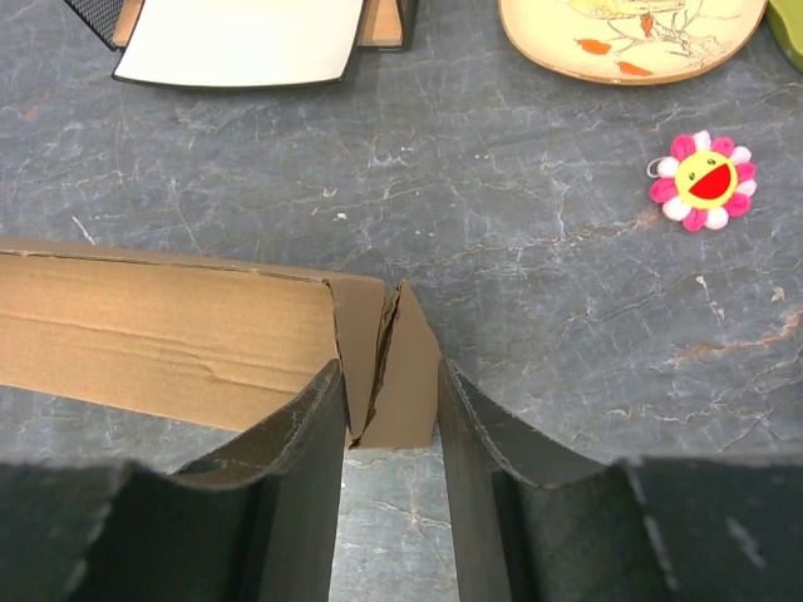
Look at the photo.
If the frame stays fixed, which way must the picture move to put the flower toy in the centre, right or left? left
If the camera wanted to lean toward the cardboard at <193, 339>, which way would it lean, right or left? left
To tow the flower toy further from the centre of the photo, which side of it should the rope be tied to, right or left? right
